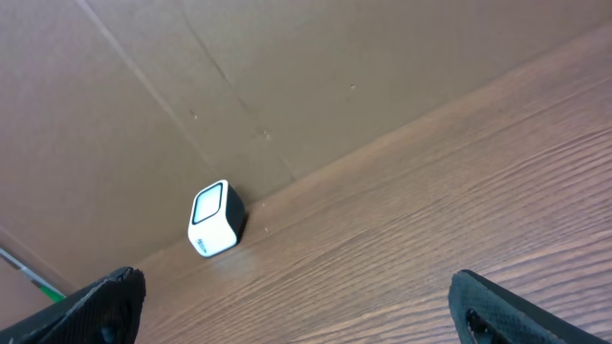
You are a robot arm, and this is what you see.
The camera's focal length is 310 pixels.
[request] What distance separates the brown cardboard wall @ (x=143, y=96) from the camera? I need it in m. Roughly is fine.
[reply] roughly 0.61 m
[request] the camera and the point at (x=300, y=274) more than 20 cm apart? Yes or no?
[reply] yes
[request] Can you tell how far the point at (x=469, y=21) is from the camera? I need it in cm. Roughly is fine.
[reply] roughly 51 cm
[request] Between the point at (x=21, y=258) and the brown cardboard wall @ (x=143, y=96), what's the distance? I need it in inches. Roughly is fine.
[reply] roughly 27 in
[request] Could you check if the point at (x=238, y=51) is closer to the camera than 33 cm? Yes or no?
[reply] no
